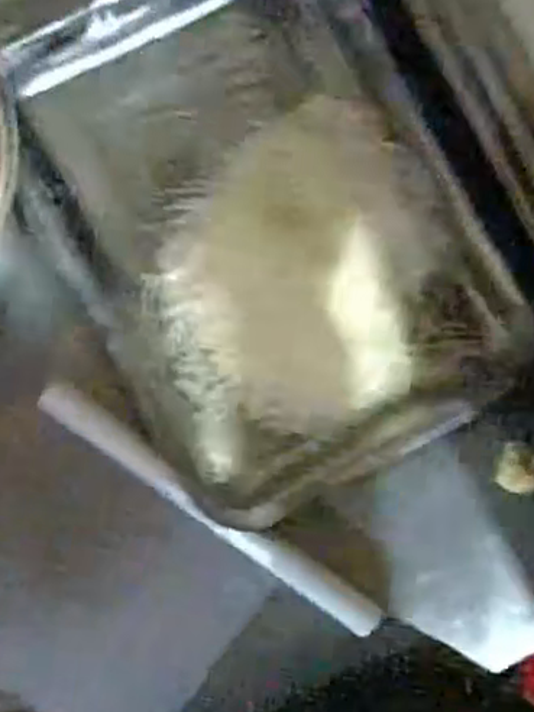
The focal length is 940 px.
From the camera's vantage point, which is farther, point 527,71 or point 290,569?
point 290,569

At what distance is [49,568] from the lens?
64.4 centimetres

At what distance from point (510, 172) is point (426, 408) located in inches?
6.30

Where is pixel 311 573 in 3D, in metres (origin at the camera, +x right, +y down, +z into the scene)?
(0.029, 0.140, 0.592)

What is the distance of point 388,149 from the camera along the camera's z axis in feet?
2.040

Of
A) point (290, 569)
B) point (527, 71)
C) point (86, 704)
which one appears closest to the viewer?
point (527, 71)

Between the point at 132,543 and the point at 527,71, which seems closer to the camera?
the point at 527,71

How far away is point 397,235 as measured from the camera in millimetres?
623

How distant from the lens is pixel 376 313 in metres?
0.619

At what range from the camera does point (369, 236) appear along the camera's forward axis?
2.045 feet

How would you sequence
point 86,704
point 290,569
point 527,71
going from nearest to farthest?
point 527,71 < point 290,569 < point 86,704

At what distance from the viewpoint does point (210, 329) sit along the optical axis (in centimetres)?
61.3

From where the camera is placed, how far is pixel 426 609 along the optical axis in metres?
0.616

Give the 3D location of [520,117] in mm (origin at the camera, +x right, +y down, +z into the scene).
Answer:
(134, -125, 519)

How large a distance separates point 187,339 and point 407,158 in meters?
0.183

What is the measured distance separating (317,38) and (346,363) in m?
0.216

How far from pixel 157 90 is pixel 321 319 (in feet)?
0.617

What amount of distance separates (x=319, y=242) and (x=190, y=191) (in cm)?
9.1

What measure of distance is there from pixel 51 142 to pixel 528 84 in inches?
11.68

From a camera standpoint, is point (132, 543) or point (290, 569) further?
point (132, 543)

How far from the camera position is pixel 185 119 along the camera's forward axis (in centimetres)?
64.8

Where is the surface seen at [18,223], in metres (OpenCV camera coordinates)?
(-0.157, -0.082, 0.599)

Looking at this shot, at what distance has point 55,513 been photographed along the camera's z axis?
64.8cm
